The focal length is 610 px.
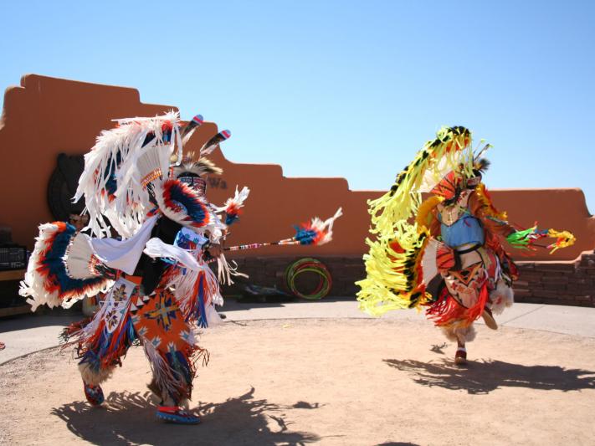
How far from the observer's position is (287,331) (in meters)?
7.82

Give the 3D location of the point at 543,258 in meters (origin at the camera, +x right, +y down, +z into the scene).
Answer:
(4.28, 0.63, 10.71)

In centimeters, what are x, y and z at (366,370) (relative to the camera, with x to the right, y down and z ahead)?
(67, 142, 591)

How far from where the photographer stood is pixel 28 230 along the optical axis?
946cm

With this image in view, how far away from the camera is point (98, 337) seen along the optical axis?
451 cm

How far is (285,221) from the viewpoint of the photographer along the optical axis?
1160cm

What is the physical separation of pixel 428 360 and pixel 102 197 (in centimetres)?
368

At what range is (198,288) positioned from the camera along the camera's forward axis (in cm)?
440

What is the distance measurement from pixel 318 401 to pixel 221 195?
673 centimetres

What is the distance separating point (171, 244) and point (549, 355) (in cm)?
436

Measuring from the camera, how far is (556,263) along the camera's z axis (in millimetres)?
9909

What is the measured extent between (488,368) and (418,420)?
1.87m

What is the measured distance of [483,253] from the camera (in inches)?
240

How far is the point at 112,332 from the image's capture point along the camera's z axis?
14.5 ft

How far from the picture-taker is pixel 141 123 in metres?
4.61

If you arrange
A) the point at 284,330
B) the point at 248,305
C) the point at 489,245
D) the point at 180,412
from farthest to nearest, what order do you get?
the point at 248,305
the point at 284,330
the point at 489,245
the point at 180,412

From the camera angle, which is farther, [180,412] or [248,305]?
[248,305]

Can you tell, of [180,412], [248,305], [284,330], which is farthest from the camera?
[248,305]

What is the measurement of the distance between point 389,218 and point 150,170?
2.67 m

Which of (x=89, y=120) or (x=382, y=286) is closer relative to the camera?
(x=382, y=286)

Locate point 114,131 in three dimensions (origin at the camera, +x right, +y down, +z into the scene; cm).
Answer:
(-138, -69, 464)

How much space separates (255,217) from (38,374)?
20.2ft

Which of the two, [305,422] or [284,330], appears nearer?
[305,422]
